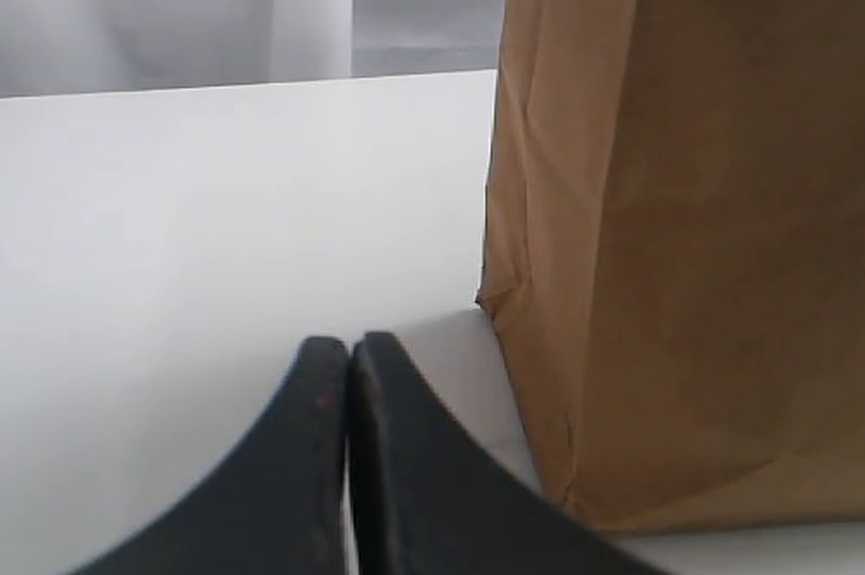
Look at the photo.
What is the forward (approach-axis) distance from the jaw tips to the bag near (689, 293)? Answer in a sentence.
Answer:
I'd say 5.1 in.
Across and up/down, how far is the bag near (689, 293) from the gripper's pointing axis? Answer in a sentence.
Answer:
Move the gripper 4.0 in to the right and 1.7 in down.
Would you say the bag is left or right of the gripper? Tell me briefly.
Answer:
Right, as far as I can tell.
